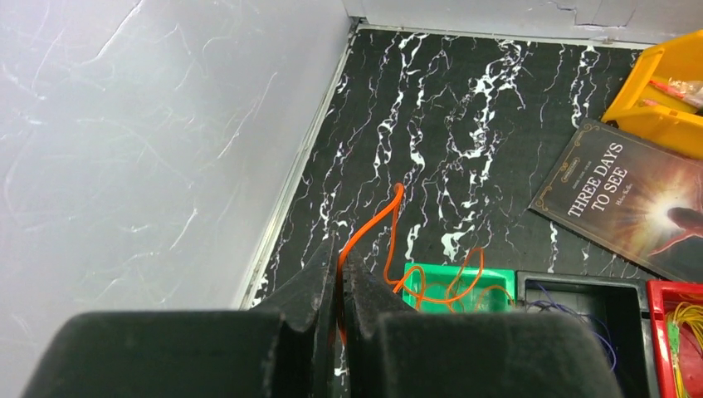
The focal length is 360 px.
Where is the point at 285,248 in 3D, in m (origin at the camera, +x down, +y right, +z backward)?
(0.077, -0.105, -0.561)

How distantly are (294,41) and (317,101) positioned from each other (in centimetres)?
11.2

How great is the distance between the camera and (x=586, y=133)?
480 mm

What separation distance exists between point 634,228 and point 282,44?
524 mm

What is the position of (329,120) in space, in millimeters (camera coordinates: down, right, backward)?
(-135, -37, -617)

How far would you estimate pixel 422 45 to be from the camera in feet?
2.023

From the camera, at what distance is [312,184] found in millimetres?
584

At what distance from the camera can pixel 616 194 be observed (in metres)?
0.453

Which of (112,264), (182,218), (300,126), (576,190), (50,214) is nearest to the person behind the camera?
(50,214)

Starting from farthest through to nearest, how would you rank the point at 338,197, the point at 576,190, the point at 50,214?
the point at 338,197
the point at 576,190
the point at 50,214

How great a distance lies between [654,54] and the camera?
1.532 feet

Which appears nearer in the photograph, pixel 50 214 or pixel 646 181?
pixel 50 214

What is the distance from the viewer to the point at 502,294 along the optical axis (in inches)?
15.88

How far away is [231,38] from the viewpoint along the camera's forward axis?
0.433 m

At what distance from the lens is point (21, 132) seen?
0.877ft

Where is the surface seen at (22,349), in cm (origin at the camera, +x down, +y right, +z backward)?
(13.3, -29.1, -30.7)

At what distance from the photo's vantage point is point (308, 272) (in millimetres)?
103

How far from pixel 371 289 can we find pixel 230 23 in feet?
1.430

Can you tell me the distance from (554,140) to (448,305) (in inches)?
10.91

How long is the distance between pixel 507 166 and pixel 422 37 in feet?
0.904

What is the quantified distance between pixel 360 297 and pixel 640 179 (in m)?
0.513

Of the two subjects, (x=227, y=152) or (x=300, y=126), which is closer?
(x=227, y=152)

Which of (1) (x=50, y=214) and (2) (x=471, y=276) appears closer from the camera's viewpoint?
(1) (x=50, y=214)
